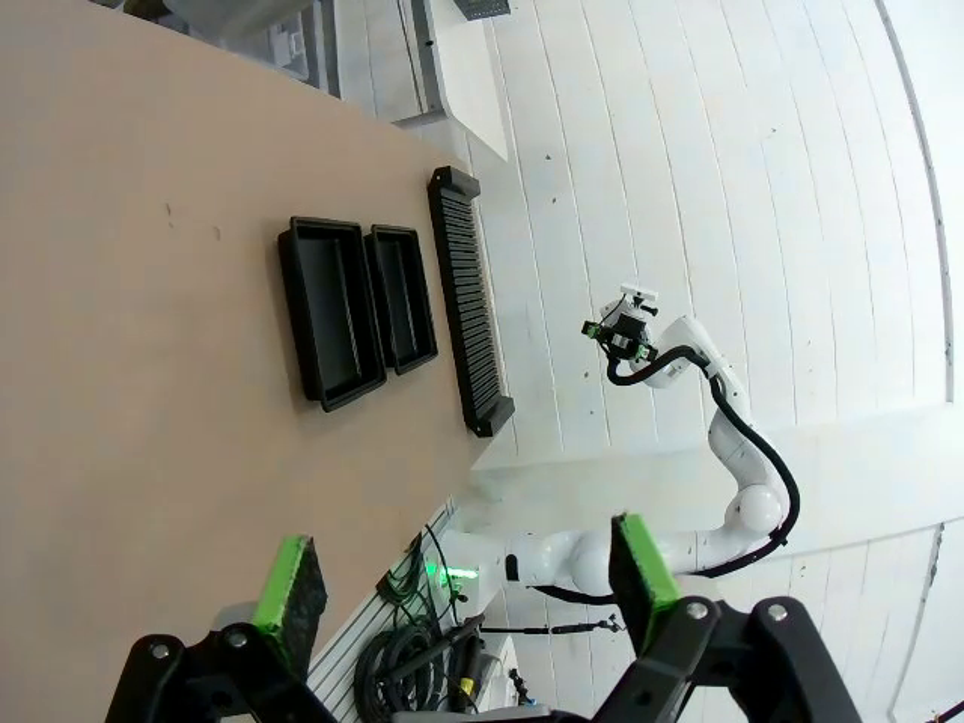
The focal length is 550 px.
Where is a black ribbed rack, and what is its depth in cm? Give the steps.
Location: (487, 407)
Endpoints: (450, 167), (491, 435)
Apparent size = sqrt((491 - 450)^2 + (435 - 167)^2) = 271 px
True size: about 47.5 cm
Depth = focal length * true size / apparent size = 550 * 47.5 / 271 = 96.4 cm
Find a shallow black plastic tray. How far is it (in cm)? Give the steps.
Location: (323, 252)
Endpoints: (316, 219), (348, 402)
Apparent size = sqrt((348 - 316)^2 + (402 - 219)^2) = 186 px
True size: about 19.1 cm
Depth = focal length * true size / apparent size = 550 * 19.1 / 186 = 56.5 cm
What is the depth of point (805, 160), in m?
1.75
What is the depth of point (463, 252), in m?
0.98
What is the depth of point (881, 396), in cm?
179.3
